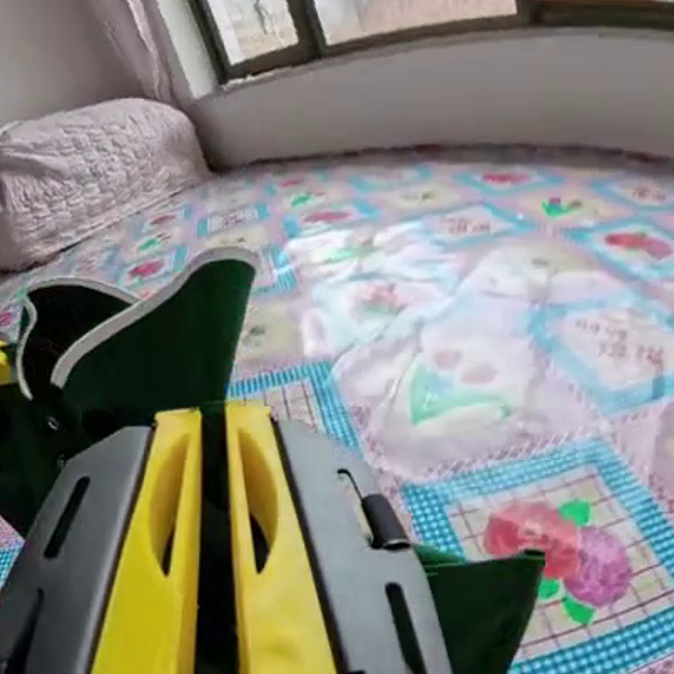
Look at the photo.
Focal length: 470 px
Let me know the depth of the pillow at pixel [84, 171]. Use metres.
1.995 m.
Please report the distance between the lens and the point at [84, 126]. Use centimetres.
201.5 cm.
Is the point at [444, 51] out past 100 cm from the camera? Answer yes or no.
Yes.
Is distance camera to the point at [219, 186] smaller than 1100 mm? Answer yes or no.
No.
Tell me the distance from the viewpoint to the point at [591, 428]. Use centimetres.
55.9 cm.
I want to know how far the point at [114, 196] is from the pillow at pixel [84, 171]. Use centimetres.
19.6 cm.
